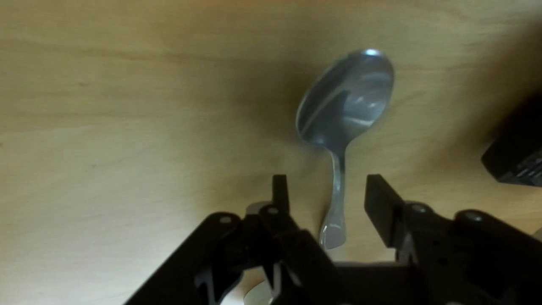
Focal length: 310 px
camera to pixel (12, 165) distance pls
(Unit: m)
0.130
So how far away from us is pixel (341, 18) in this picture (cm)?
11.5
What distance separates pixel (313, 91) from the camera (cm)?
13.3
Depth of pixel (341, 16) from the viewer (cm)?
11.4
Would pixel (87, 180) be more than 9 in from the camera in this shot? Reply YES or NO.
NO.
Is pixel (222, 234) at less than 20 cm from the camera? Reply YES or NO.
YES.
